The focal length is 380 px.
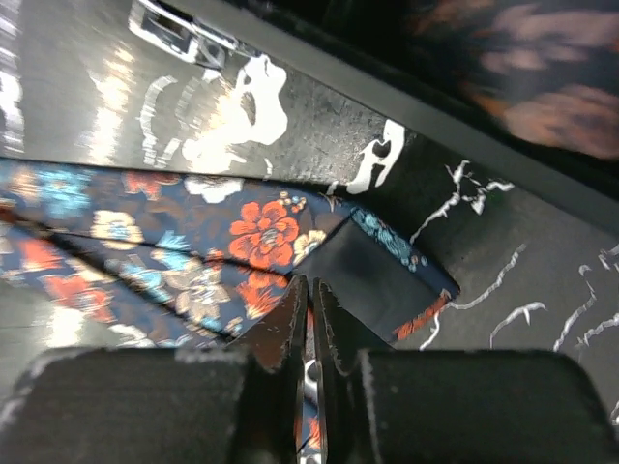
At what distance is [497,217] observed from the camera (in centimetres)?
14.2

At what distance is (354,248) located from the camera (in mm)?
148

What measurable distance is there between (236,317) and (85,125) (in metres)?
0.115

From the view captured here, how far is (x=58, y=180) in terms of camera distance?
7.28 inches

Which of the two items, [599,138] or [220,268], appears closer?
[599,138]

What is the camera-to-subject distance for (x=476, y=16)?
0.220 feet

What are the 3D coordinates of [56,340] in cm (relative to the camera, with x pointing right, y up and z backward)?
(-15.2, -6.2, -22.2)

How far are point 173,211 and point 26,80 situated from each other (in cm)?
9.5

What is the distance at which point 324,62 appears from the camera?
2.79 inches

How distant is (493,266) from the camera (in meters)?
0.147

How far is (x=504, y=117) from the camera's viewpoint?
0.211 feet

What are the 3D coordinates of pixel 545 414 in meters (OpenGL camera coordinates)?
(0.019, -0.015, -0.031)

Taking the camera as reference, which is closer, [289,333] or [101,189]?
[289,333]

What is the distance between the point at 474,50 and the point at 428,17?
0.049 feet

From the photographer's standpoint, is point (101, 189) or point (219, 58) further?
point (101, 189)

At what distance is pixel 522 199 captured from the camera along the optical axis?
0.138 meters

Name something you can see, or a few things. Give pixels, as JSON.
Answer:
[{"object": "tie", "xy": [193, 252]}]
